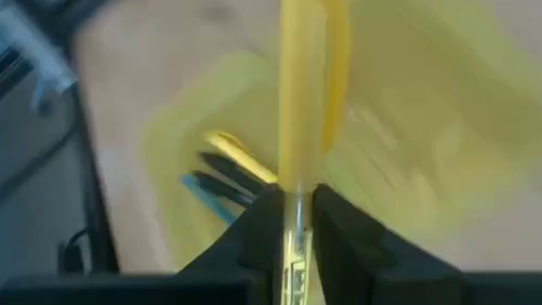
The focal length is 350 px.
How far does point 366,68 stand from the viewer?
29.3 cm

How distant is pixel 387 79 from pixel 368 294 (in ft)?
0.808

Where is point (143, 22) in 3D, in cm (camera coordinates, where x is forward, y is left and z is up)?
(47.0, 17.3, 17.7)

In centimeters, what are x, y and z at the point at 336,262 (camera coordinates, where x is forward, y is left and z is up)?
(8.1, -1.5, -2.5)

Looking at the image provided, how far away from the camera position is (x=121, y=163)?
39.3cm

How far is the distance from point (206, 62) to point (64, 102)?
24.4cm

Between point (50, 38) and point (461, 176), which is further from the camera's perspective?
point (50, 38)

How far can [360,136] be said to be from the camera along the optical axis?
276mm

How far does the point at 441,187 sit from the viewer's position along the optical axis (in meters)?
0.238

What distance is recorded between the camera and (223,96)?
1.151 ft

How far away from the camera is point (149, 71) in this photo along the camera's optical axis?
427mm

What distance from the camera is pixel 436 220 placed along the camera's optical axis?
0.765 ft

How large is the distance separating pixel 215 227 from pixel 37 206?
28.1 centimetres

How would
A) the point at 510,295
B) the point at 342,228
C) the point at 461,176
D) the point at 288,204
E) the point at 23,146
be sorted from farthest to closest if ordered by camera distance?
the point at 23,146 > the point at 461,176 > the point at 288,204 > the point at 342,228 > the point at 510,295

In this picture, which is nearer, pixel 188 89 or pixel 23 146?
pixel 188 89

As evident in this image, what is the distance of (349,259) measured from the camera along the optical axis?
0.234ft

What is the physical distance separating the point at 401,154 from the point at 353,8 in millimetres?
149

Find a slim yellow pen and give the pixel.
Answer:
(301, 78)
